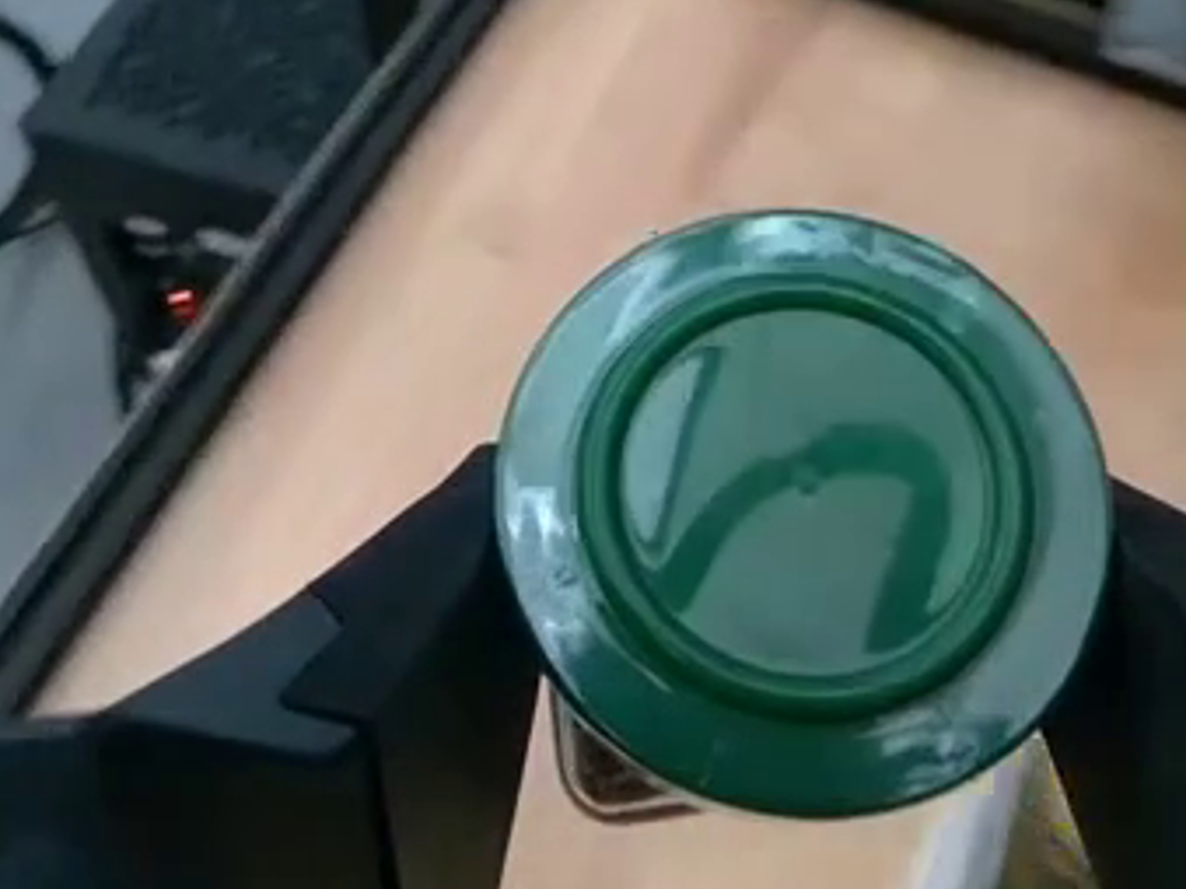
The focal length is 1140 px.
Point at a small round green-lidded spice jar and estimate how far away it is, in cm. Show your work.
Position in the image: (802, 505)
Edge pixels: (498, 514), (1110, 514)
Apparent size = 1110 - 498 = 612 px
True size ≈ 4.4 cm
Distance = focal length · true size / apparent size = 1140 · 4.4 / 612 = 8.2 cm
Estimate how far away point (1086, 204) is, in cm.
51.9
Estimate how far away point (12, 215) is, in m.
1.32
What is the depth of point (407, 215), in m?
0.46
